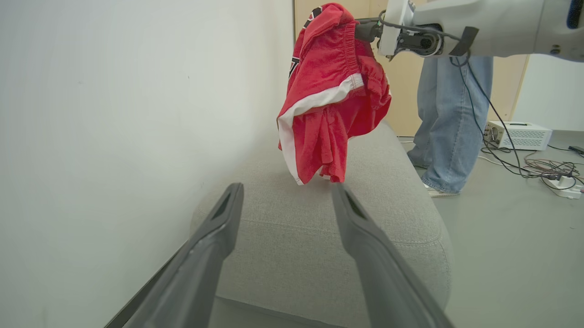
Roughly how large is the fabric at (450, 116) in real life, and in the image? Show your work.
Physical size ≈ 55.4 cm
Edges: (438, 190), (458, 68)
Size in the image = √((458 - 438)² + (190 - 68)²) = 124 px
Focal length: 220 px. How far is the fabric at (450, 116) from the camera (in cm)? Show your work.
Distance from the camera = focal length × physical size / size in the image = 220 × 55.4 / 124 = 98.3 cm
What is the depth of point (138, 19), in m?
0.59
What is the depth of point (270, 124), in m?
1.51
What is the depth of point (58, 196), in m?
0.47
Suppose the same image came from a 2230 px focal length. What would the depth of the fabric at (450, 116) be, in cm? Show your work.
Distance from the camera = focal length × physical size / size in the image = 2230 × 55.4 / 124 = 996.3 cm
